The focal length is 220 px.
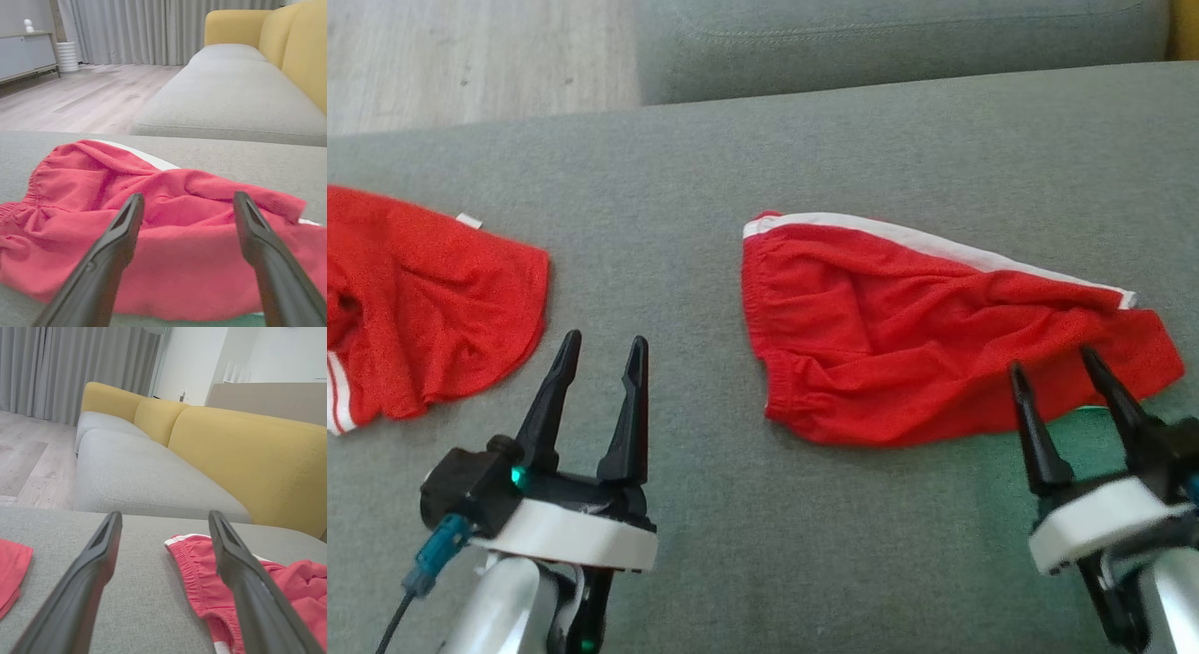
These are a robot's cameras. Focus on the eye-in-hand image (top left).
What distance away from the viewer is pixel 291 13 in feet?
4.281

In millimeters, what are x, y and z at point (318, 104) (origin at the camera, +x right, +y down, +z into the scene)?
(513, -196, 708)

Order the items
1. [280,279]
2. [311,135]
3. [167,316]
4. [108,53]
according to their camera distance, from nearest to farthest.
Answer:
[280,279] → [167,316] → [311,135] → [108,53]

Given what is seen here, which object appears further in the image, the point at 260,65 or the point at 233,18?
the point at 233,18

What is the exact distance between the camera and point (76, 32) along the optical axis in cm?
365.0

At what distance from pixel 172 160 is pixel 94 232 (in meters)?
0.178

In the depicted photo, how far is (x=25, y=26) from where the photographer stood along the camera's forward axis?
2.702m

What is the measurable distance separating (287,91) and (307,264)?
737 millimetres

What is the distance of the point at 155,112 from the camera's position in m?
0.632

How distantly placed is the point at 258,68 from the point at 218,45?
4.530 feet

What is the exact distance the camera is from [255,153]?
34.8 cm

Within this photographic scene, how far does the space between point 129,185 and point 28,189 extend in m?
0.105

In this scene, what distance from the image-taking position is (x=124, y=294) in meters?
0.152

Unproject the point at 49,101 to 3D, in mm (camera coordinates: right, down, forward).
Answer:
(-981, -531, 2070)

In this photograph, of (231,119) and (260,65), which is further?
(260,65)

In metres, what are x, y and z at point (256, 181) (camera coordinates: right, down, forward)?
(0.118, 0.022, 0.272)

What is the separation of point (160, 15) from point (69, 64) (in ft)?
4.652

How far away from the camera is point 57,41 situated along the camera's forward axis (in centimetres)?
312.2

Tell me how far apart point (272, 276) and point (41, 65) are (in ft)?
10.221

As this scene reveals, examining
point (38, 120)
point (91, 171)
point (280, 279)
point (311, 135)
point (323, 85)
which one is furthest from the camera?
point (38, 120)

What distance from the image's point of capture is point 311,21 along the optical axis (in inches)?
36.62

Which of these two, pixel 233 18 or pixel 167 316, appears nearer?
pixel 167 316

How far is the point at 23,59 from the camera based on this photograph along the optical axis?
2391mm
